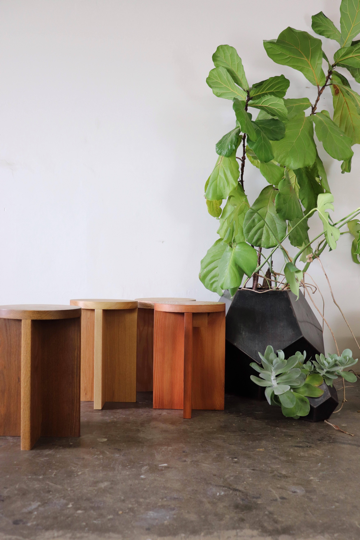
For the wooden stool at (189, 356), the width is 0.3 m.
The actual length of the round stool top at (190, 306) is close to 0.3 m.
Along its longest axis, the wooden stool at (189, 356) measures 0.5 m.
